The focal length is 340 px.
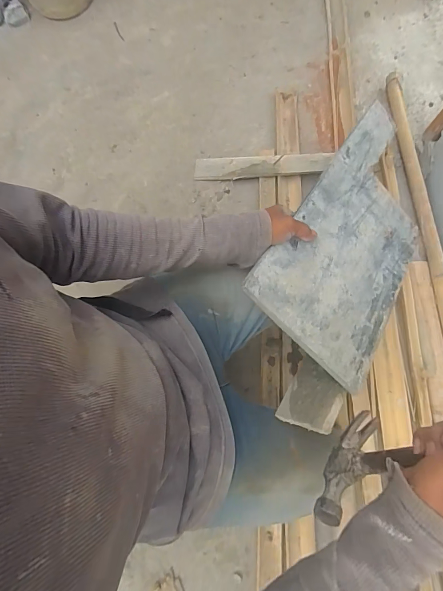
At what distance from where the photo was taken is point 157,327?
21.32 inches

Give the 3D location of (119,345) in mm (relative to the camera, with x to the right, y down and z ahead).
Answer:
(-121, 58, 412)

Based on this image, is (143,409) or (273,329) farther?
(273,329)

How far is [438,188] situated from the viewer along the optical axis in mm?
858

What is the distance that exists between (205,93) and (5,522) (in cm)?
108.2

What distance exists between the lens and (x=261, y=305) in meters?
0.47

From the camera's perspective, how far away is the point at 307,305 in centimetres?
50.0

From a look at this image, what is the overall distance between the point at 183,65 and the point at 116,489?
1.12 meters

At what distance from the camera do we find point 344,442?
1.399ft

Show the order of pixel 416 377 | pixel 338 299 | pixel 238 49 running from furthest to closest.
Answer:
pixel 238 49 > pixel 416 377 > pixel 338 299

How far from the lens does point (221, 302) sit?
549mm

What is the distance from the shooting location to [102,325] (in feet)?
1.38

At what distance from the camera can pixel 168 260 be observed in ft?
1.54

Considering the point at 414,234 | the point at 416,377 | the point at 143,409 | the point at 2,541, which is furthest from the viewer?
the point at 416,377

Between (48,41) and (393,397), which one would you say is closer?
(393,397)

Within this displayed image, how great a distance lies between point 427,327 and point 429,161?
0.44 m

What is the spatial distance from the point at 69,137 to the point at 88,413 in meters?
0.97

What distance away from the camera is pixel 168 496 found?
471 millimetres

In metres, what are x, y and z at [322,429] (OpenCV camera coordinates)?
(0.146, 0.192, 0.500)

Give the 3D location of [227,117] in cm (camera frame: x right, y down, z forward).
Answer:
(1.8, -52.2, 97.2)

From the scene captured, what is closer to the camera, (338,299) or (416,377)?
(338,299)

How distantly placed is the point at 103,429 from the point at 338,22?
126.6 cm

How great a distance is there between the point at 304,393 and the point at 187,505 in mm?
243
